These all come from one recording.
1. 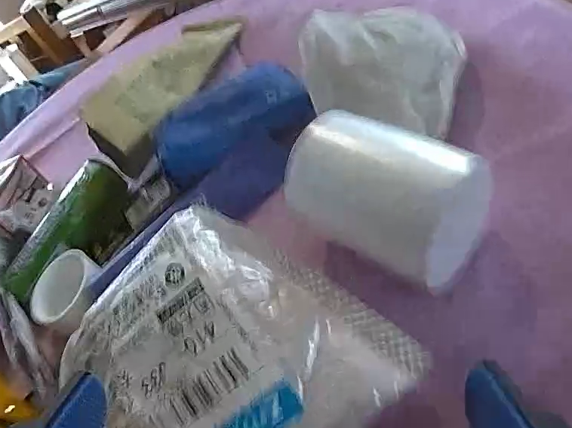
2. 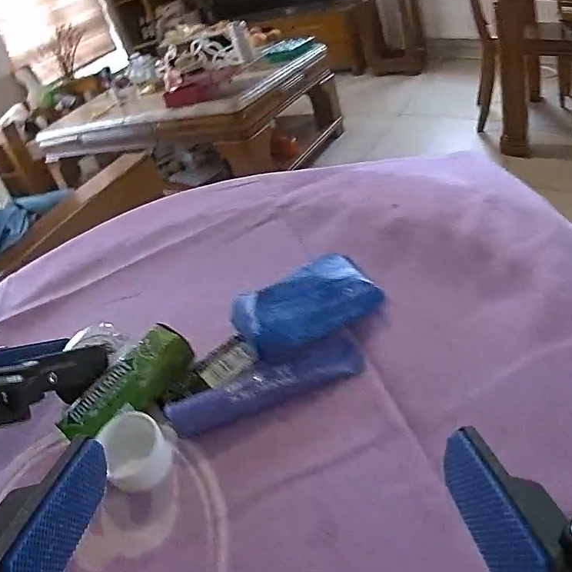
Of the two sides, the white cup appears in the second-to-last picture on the right.
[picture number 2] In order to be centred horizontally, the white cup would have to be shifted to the right.
